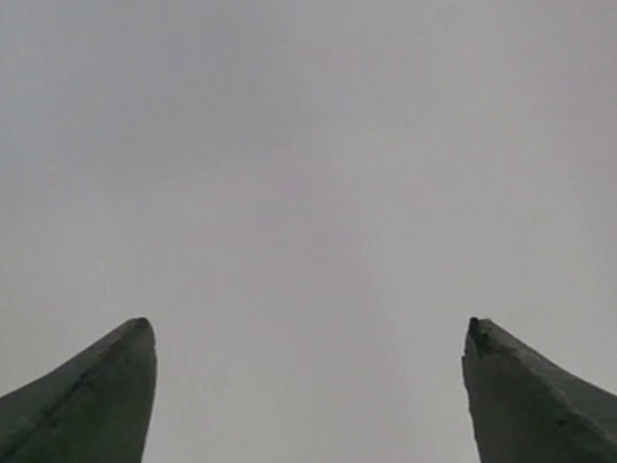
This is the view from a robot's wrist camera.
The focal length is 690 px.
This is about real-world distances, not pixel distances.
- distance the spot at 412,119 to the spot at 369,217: 4.8 centimeters
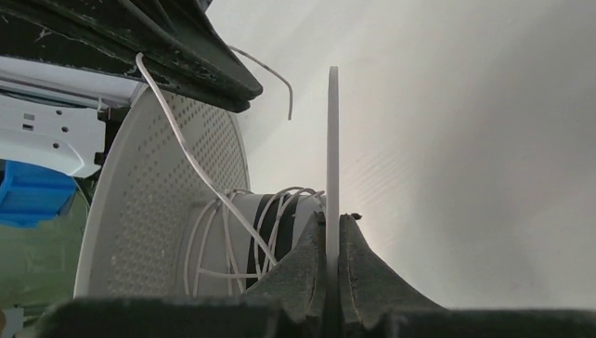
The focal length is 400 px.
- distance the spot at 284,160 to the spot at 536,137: 25.8 centimeters
